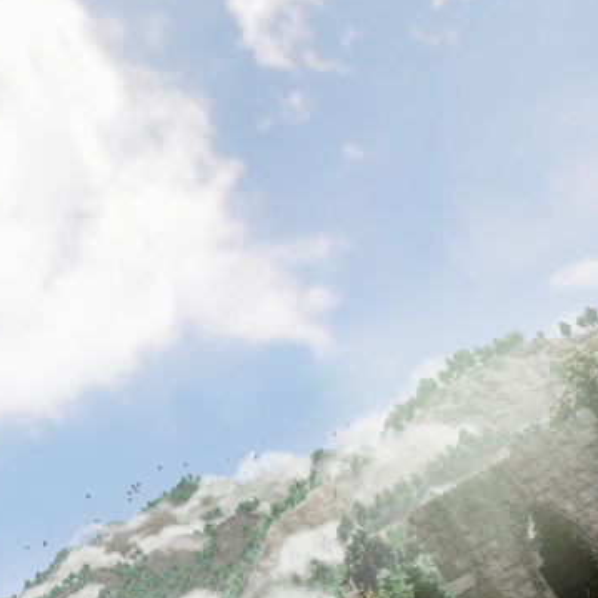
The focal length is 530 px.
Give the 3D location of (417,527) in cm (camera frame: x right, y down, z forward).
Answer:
(342, 666, 1490)

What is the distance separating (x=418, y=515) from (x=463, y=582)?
2035 mm

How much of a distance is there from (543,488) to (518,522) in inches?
47.1

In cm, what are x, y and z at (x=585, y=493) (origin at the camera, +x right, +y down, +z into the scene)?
(786, 542, 1425)

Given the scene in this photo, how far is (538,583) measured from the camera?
13.5 metres

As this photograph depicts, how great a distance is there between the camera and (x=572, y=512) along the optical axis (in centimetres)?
1412

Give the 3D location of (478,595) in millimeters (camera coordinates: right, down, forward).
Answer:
(4829, 8009, 13697)

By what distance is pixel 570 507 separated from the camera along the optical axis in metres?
14.2

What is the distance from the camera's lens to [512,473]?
14954 millimetres

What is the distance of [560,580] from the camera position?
705 inches

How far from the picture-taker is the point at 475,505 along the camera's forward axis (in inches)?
576

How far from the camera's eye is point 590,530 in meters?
13.7

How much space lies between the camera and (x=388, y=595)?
3075 centimetres

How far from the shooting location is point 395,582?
31.2 meters
